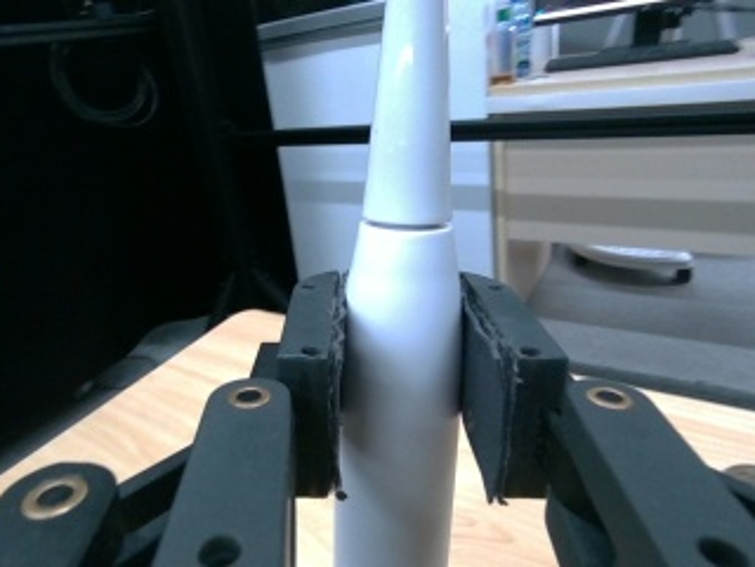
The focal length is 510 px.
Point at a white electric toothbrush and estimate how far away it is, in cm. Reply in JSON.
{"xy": [404, 291], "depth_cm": 9.0}
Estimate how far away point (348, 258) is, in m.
1.649
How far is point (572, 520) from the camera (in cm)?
6.8
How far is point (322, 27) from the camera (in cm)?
137.4
